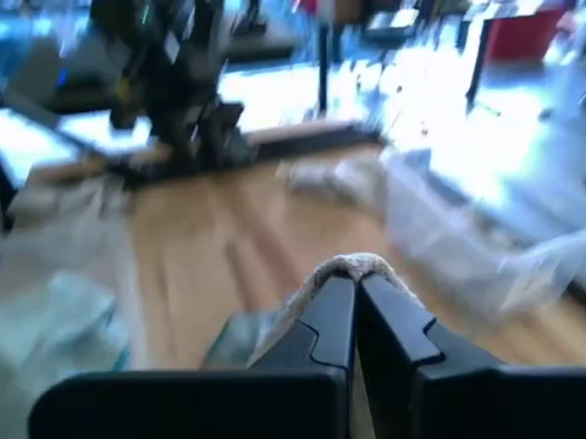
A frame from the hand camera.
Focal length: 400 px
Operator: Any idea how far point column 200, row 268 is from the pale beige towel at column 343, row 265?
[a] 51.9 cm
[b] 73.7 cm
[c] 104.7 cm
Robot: [a] 51.9 cm
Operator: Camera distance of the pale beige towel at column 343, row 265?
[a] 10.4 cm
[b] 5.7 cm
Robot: [a] 10.4 cm
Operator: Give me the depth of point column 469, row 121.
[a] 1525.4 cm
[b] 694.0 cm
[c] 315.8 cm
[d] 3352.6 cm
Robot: [c] 315.8 cm
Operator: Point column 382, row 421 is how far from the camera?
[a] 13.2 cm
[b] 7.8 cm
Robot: [b] 7.8 cm
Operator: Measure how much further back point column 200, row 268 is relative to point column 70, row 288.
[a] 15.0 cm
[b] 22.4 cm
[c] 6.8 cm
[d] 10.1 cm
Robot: [a] 15.0 cm
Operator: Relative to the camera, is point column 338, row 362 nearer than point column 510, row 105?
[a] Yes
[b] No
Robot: [a] Yes
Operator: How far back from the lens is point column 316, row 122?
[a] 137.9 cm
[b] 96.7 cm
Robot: [b] 96.7 cm
